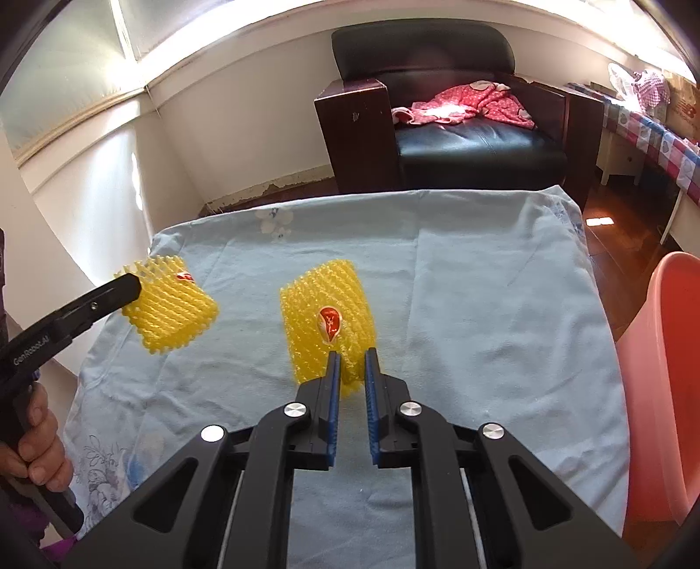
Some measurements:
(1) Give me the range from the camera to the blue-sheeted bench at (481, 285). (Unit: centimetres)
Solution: I'd say 17.7cm.
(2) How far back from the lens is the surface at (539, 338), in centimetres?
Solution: 13.9cm, roughly.
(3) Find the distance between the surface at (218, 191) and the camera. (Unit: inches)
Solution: About 58.8in.
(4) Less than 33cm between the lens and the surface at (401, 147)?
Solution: No.
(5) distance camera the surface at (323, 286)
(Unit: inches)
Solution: Depth: 6.0in.
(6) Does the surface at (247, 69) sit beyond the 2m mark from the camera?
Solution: No.
